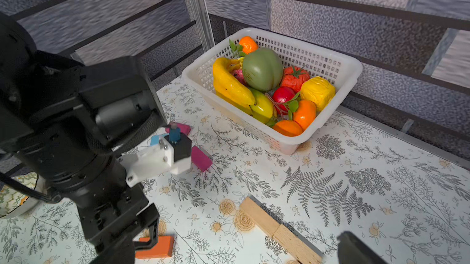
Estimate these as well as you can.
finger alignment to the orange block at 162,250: 12.6 centimeters left, 25.1 centimeters down
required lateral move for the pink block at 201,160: left
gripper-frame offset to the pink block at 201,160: 7.7 centimeters left, 18.5 centimeters down, 32.4 centimeters forward
